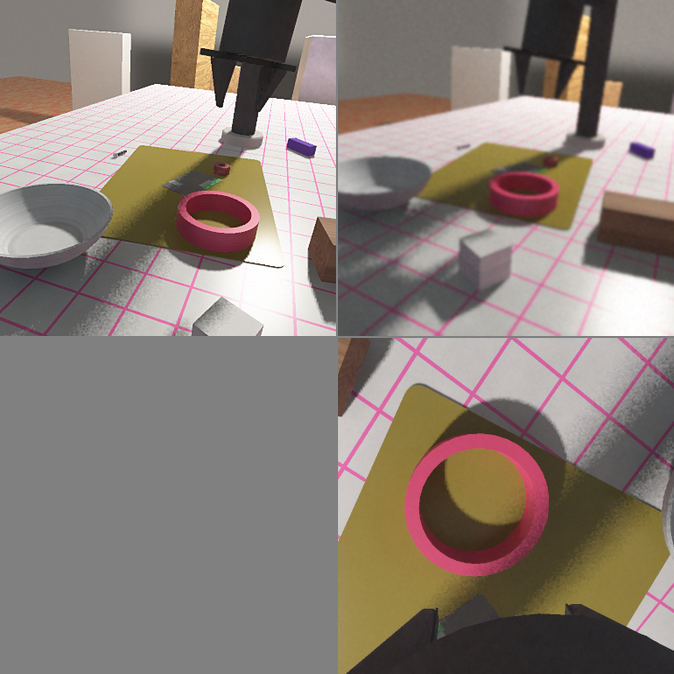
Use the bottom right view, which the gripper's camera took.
Input: Fingertips: closer than 20 cm to the roll of tape located at (499, 551)? (Y/N)
Output: Y
